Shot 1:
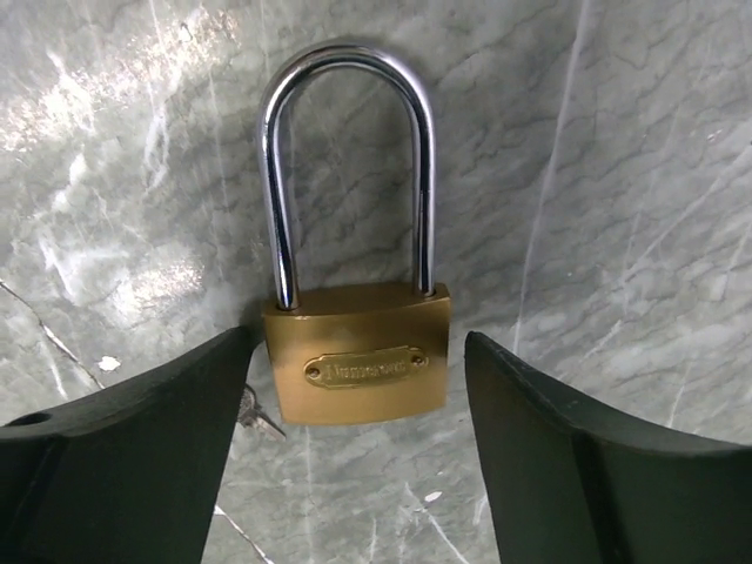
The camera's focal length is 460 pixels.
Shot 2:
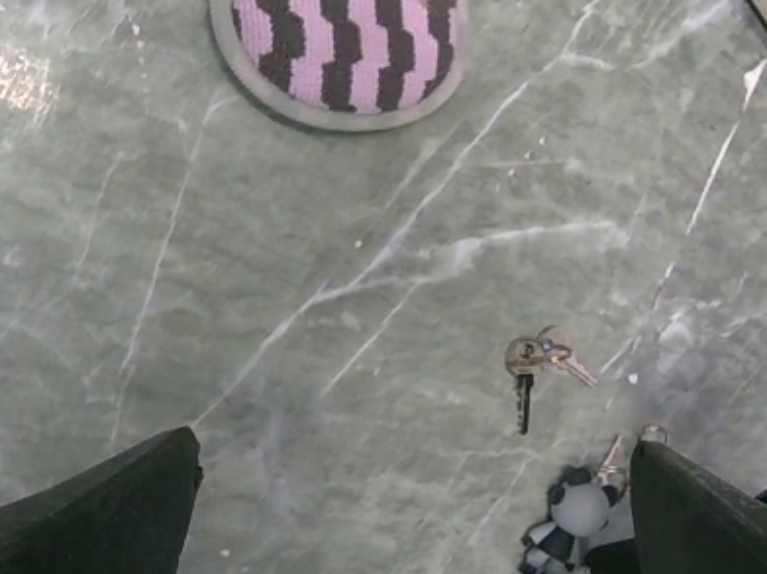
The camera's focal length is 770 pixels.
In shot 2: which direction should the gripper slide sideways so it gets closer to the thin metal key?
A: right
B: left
A
